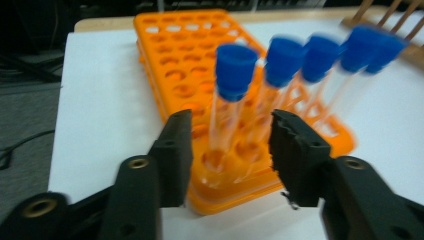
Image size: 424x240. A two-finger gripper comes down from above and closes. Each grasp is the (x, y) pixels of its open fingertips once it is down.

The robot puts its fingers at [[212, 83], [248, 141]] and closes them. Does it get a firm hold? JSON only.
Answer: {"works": true}

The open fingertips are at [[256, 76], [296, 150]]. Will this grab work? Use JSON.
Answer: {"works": false, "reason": "slips"}

